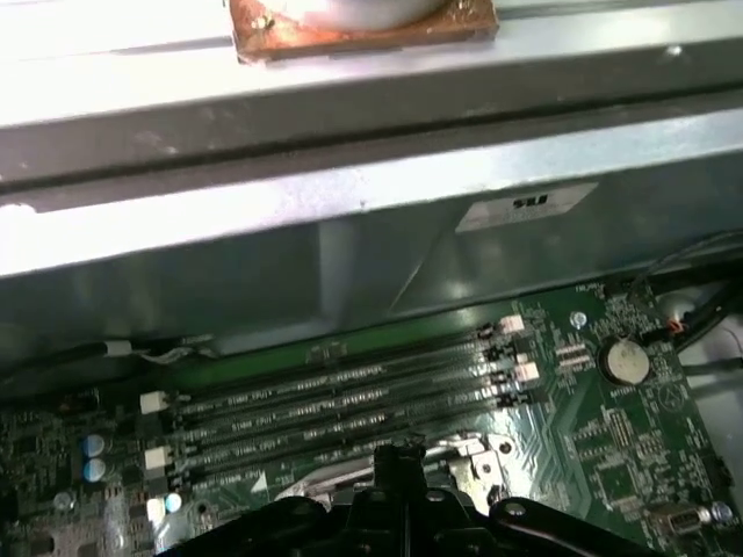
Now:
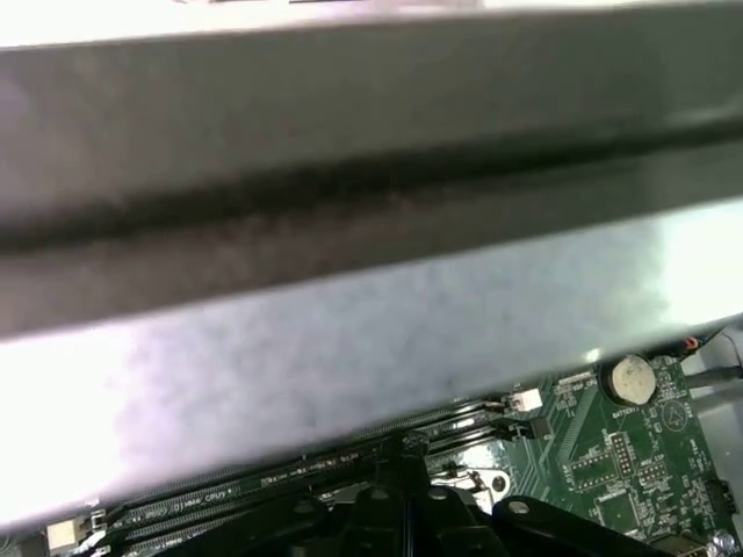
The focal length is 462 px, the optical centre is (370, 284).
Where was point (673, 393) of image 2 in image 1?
[669, 377]
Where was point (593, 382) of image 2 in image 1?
[592, 364]
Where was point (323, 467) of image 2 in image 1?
[353, 425]
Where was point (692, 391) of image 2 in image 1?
[690, 379]
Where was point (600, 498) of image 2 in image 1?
[600, 466]
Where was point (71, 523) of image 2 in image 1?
[161, 450]
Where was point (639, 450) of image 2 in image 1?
[636, 426]
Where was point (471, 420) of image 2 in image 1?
[479, 389]
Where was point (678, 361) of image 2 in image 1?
[674, 350]
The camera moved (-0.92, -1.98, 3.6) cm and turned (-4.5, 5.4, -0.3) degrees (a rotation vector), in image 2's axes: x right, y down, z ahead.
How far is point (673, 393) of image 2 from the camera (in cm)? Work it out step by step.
Same point in image 1: (669, 377)
Lens distortion: small
Corrected for the turn = (669, 377) rotated by (4.5, -5.4, 0.3) degrees = (607, 337)
Shift in x = 607 - 673 = -66 px
Pixels from centre = 607 - 370 = 237 px
Depth = (focal length × move right - pixels from centre × move ahead) / shift = (462 × (-0.92) - 237 × 3.6) / (-66) = (-425.04 - 853.2) / (-66) = -1278.24 / (-66) = 19.4 cm
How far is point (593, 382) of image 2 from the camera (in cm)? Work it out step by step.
Same point in image 1: (592, 364)
Lens distortion: small
Corrected for the turn = (592, 364) rotated by (4.5, -5.4, 0.3) degrees = (538, 326)
Shift in y = 326 - 382 = -56 px
Pixels from centre = 326 - 284 = 42 px
Depth = (focal length × move down - pixels from centre × move ahead) / shift = (462 × (-1.98) - 42 × 3.6) / (-56) = (-914.76 - 151.2) / (-56) = -1065.96 / (-56) = 19.0 cm
